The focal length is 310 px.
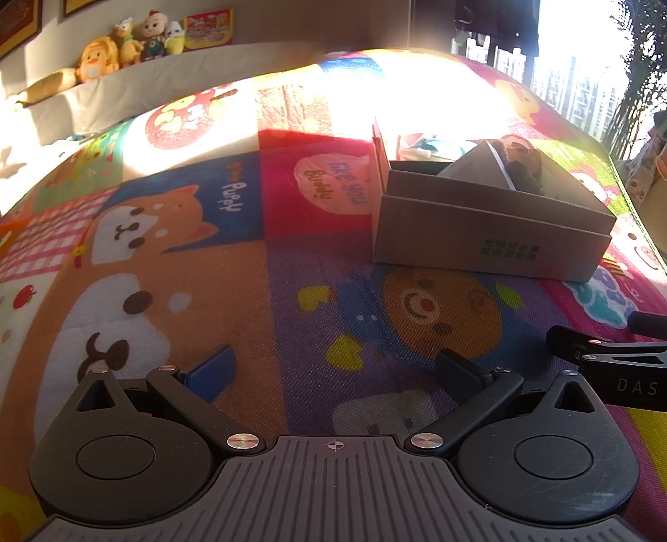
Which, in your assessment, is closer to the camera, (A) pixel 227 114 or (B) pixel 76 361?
(B) pixel 76 361

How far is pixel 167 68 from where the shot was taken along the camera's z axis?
3.447 ft

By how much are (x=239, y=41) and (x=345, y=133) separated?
1319 mm

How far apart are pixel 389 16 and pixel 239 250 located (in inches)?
48.04

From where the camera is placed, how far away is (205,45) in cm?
113.8

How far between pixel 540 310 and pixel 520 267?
3.7 cm

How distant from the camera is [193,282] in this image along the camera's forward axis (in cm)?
19.8

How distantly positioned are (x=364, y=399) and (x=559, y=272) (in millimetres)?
191

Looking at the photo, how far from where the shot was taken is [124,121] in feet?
3.659

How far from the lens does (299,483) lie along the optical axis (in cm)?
4.7

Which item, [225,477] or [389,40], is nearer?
[225,477]

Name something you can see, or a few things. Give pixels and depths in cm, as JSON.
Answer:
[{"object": "play mat", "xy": [292, 292], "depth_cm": 19.4}]

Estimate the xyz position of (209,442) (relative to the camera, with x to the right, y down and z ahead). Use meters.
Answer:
(-0.029, 0.039, 0.060)

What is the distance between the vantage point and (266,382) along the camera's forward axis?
146 mm

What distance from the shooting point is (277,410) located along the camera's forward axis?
0.440 feet

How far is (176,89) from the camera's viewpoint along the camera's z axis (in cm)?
110.4

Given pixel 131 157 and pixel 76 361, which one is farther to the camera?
pixel 131 157

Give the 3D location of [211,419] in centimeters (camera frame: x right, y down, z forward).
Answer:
(-3.1, 3.6, 6.7)
